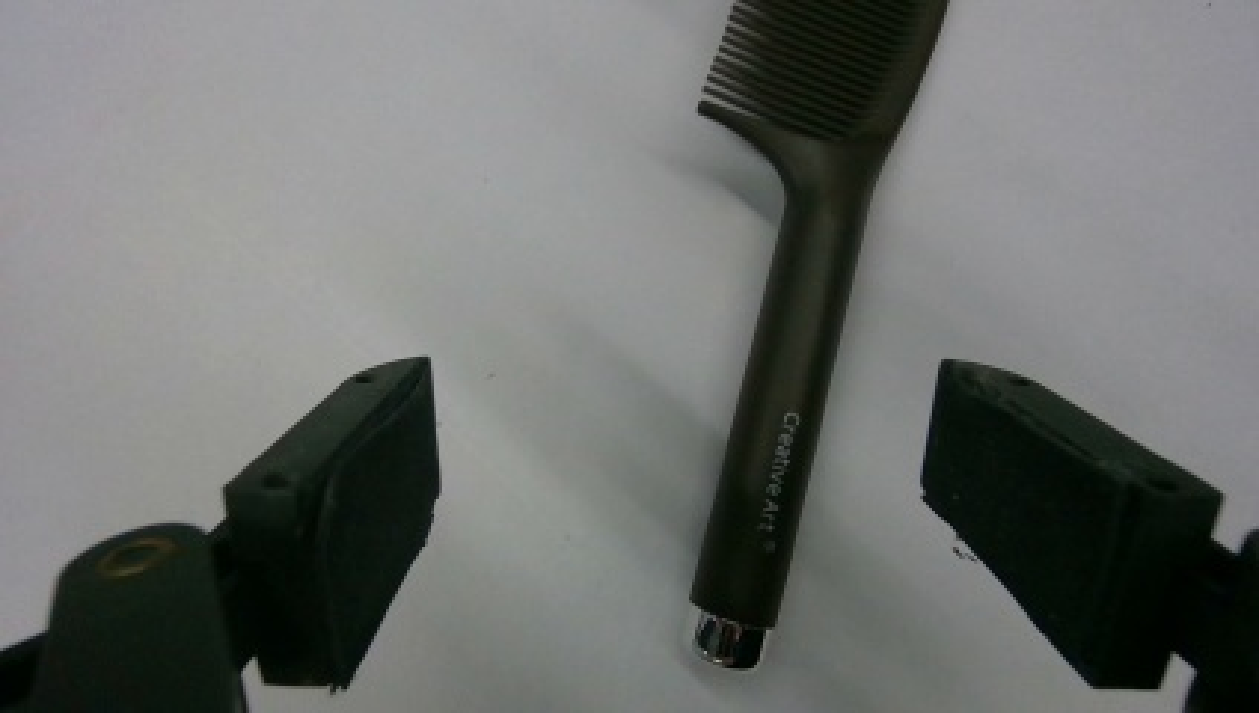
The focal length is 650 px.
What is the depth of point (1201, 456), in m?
0.146
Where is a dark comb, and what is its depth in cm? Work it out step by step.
Position in the image: (815, 63)
Endpoints: (711, 69), (921, 69)
Apparent size = 921 − 711 = 210 px
True size ≈ 5.2 cm
Distance = focal length × true size / apparent size = 650 × 5.2 / 210 = 16.1 cm
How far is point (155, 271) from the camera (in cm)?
16.8
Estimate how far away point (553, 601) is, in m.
0.152
